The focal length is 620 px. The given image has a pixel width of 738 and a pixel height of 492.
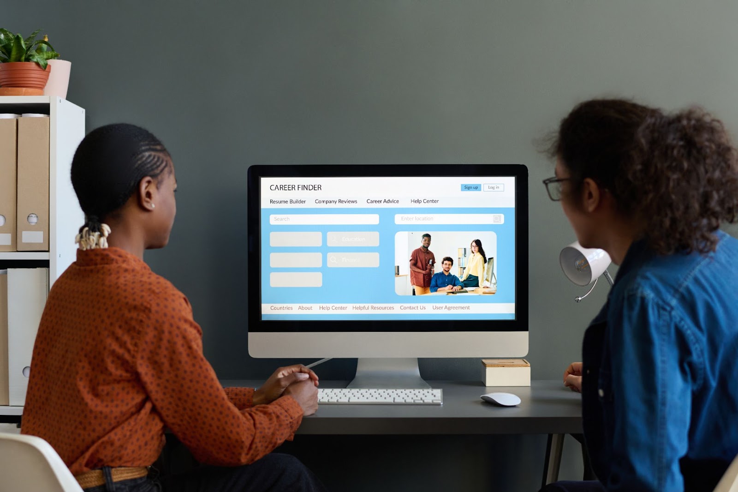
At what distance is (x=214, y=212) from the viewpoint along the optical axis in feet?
6.83

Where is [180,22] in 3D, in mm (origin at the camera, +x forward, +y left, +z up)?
(2074, 633, 750)

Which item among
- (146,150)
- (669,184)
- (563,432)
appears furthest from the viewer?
(563,432)

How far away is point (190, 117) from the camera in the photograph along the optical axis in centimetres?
208

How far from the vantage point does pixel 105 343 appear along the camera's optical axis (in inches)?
41.7

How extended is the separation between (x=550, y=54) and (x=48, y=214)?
1.65 metres

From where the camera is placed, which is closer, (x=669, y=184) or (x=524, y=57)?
(x=669, y=184)

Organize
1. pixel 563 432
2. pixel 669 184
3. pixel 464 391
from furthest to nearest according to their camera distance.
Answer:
1. pixel 464 391
2. pixel 563 432
3. pixel 669 184

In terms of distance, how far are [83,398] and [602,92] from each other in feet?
5.85

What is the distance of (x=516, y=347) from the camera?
1.79 meters

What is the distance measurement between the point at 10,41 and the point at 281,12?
2.74 feet

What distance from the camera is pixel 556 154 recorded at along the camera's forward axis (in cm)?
113

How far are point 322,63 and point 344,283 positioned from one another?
0.77 metres

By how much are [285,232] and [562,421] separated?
893 millimetres

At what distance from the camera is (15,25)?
2111 mm

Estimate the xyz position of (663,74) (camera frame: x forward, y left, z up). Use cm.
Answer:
(205, -98, 57)

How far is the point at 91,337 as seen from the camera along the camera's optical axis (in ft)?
3.51

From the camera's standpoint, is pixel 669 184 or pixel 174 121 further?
pixel 174 121

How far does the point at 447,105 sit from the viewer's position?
2049 millimetres

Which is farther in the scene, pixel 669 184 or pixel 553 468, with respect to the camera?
pixel 553 468

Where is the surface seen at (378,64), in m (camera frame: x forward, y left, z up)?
(2.05, -0.03, 0.60)

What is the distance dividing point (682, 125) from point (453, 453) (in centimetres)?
144

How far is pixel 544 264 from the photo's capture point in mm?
2059
